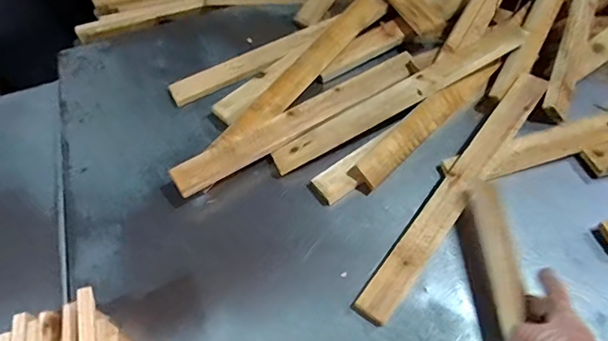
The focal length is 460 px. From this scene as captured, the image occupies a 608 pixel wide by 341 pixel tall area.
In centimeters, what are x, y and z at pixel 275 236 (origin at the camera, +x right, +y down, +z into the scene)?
(-4.5, 10.5, 72.7)

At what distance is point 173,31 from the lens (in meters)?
1.027

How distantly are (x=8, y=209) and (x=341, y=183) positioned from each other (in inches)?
22.28

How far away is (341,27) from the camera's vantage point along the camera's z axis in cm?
89.9

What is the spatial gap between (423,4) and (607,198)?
499mm

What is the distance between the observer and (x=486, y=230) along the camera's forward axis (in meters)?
0.688

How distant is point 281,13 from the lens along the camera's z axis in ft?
3.417

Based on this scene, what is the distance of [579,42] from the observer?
887 mm

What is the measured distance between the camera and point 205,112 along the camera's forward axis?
88.0cm

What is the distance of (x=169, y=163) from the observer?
2.664 feet

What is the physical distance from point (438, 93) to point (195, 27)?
566mm

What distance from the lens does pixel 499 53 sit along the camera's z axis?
0.871 metres

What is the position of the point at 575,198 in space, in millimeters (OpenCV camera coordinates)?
(442, 46, 745)

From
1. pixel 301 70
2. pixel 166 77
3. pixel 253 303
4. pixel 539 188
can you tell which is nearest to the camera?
pixel 253 303

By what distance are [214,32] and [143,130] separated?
305 millimetres

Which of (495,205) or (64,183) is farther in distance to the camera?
(64,183)

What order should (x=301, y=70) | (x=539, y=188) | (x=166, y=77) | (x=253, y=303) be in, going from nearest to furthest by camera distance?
(x=253, y=303) < (x=539, y=188) < (x=301, y=70) < (x=166, y=77)

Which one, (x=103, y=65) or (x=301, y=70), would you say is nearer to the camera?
(x=301, y=70)

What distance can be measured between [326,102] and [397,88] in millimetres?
130

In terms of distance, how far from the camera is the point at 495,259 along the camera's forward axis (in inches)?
26.14

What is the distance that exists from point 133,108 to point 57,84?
20.1 cm

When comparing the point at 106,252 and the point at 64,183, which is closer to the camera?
the point at 106,252

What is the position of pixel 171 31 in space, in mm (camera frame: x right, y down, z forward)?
(-297, -313, 1028)
